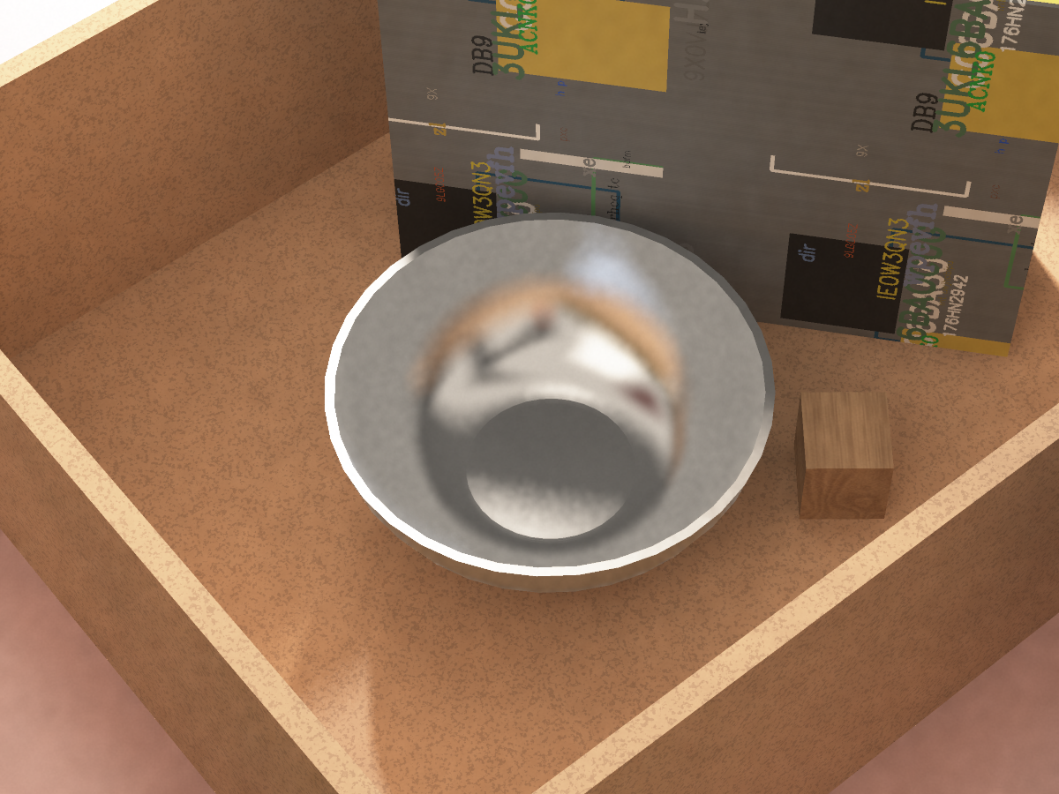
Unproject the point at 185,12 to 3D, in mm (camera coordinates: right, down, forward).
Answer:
(-108, -121, 757)

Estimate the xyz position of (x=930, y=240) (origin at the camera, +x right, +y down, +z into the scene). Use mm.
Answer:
(127, -50, 765)

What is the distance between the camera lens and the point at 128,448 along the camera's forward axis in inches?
31.07

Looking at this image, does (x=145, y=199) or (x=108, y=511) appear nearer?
(x=108, y=511)

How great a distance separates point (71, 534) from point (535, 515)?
6.13 inches

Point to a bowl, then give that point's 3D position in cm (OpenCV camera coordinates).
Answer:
[549,400], at (0.7, 0.1, 79.3)

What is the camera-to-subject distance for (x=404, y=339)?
2.557 ft

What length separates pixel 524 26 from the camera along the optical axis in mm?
722

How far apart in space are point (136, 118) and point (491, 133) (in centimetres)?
11.5

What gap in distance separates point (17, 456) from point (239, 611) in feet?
0.326

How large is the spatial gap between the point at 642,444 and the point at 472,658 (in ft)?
0.308

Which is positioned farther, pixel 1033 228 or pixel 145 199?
pixel 145 199

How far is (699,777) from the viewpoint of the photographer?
63.1 centimetres

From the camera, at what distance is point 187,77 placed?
77.8 cm

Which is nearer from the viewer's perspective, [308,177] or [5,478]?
[5,478]

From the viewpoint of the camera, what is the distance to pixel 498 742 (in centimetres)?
72.4

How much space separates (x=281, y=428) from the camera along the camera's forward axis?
0.793 m

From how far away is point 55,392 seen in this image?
0.803 metres
